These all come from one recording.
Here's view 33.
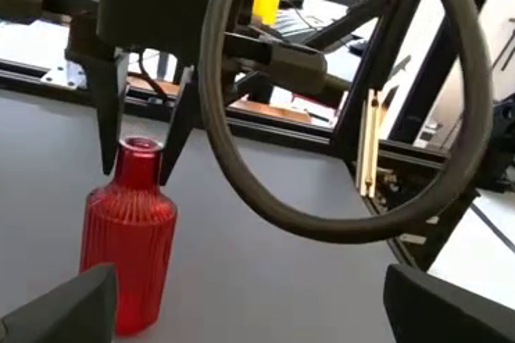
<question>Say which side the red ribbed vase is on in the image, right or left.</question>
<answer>Left.</answer>
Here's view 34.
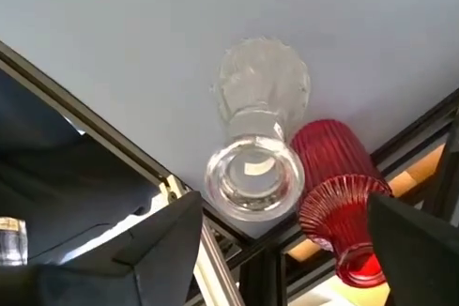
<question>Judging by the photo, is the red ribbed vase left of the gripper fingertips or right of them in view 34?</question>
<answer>Right.</answer>
